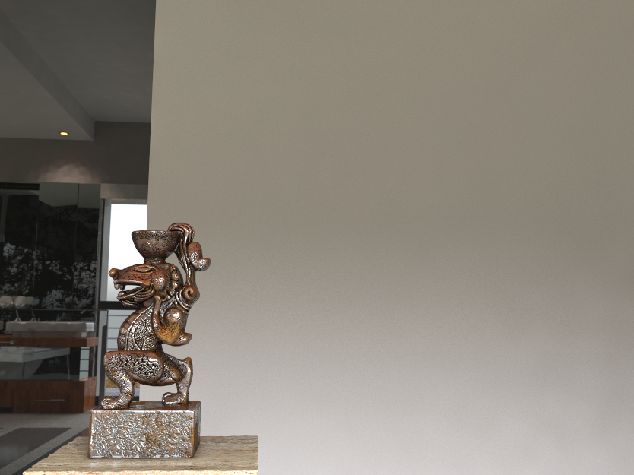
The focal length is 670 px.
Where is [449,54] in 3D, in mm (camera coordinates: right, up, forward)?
(581, 803, 2955)

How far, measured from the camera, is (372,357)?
109 inches

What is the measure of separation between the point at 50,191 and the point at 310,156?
1069 mm

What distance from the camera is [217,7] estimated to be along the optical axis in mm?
2893

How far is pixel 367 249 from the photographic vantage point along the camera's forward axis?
282cm

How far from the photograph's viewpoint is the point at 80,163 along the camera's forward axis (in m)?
2.77

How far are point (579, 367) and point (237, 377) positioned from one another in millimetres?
1435

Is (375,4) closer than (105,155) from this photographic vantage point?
No

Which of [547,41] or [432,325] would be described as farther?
[547,41]

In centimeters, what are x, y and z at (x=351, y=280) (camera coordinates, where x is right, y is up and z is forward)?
(14, -18, 280)

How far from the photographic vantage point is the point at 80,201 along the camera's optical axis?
2.75 m

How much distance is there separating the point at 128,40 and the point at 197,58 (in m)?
0.29

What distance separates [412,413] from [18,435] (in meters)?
1.56

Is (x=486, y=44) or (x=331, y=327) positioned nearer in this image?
(x=331, y=327)

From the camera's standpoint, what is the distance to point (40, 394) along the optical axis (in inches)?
104

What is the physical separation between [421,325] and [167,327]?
184cm

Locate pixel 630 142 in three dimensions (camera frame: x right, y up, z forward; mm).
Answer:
(1388, 421, 2976)

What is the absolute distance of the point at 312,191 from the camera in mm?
2831

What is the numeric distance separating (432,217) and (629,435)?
1.23 meters

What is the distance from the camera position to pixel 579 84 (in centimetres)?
299

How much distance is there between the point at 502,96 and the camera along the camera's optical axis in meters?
2.95
